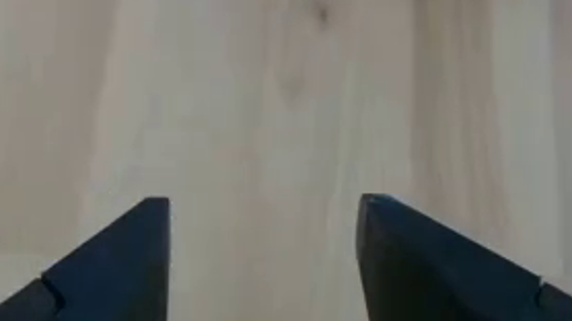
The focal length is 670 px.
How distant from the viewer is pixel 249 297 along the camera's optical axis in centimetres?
18.8

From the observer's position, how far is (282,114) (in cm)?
20.4

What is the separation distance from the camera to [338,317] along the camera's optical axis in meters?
0.193

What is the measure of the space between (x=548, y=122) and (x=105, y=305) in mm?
190

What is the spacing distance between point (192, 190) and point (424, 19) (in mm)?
97

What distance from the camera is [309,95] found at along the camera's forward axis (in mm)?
208

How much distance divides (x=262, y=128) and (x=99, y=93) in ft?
0.163

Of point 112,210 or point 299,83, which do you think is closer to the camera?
point 112,210

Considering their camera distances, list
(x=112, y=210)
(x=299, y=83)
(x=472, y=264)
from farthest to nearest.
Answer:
(x=299, y=83) → (x=112, y=210) → (x=472, y=264)

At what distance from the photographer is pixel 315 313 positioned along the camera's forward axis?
0.191 meters

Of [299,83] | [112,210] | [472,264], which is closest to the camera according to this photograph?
[472,264]

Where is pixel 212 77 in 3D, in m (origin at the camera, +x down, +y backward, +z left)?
(-0.026, -0.202, 0.023)

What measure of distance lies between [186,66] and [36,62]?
0.149 feet

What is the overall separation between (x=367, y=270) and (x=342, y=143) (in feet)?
0.347

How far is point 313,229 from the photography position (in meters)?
0.198

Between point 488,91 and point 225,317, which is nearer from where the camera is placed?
point 225,317

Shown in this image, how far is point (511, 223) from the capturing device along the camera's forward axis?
0.701 ft

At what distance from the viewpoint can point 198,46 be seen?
0.203 metres

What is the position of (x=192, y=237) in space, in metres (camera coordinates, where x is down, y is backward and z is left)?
(0.022, -0.188, 0.027)

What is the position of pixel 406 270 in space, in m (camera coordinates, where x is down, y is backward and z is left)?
(0.014, -0.089, -0.015)

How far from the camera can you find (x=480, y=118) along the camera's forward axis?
0.724 feet

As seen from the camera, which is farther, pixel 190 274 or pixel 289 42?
pixel 289 42

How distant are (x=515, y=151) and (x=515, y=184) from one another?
0.011 m
